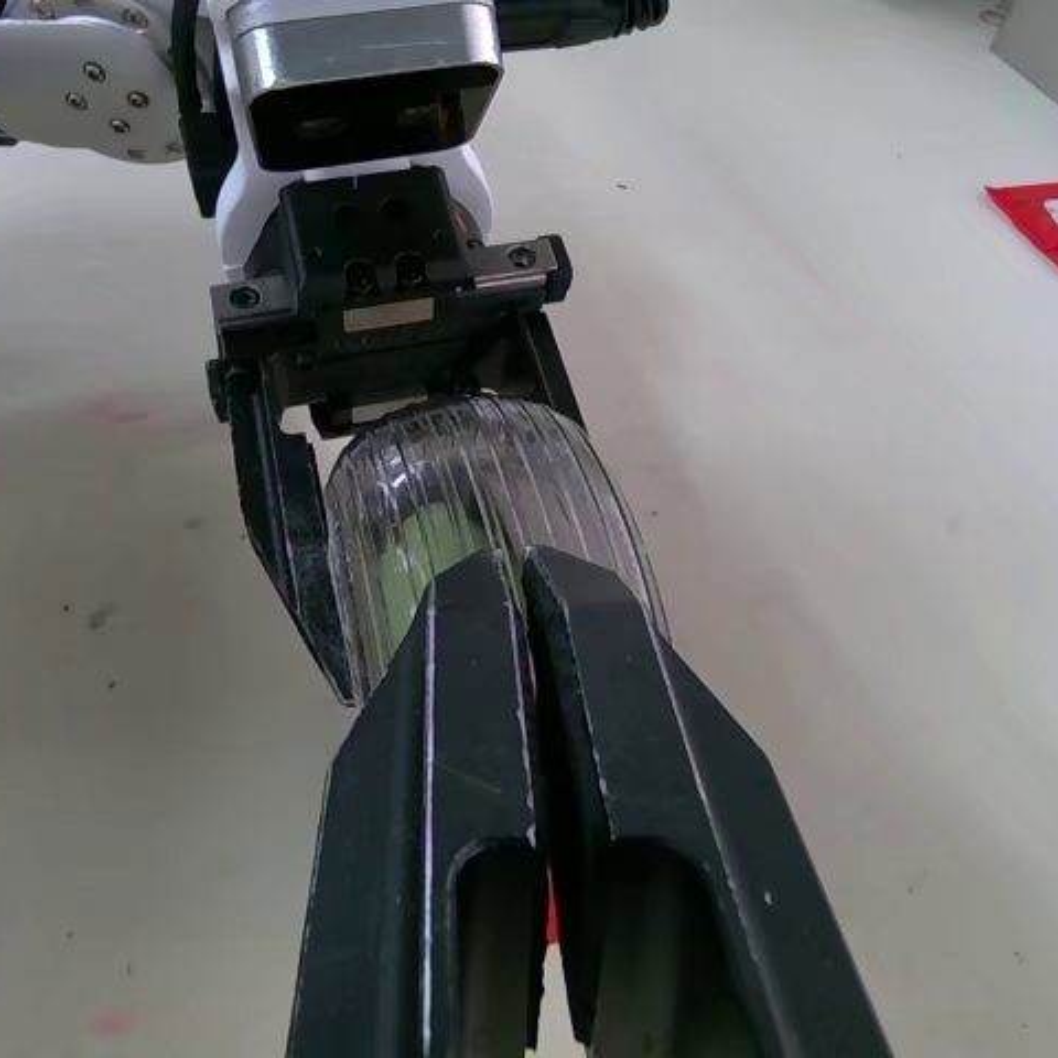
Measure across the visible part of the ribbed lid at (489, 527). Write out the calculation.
Real span ~ 4.6 cm
Endpoints: (330, 562), (623, 498)
Apparent span = sqrt((623 - 330)**2 + (562 - 498)**2) = 300 px
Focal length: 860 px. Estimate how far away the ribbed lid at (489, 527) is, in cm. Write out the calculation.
Distance from the camera = focal length * real span / apparent span = 860 * 4.6 / 300 = 13.2 cm
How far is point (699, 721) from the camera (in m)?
0.067
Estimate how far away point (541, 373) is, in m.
0.179
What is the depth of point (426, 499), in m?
0.129
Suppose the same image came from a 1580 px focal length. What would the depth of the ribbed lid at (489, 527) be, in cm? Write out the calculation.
Distance from the camera = focal length * real span / apparent span = 1580 * 4.6 / 300 = 24.2 cm
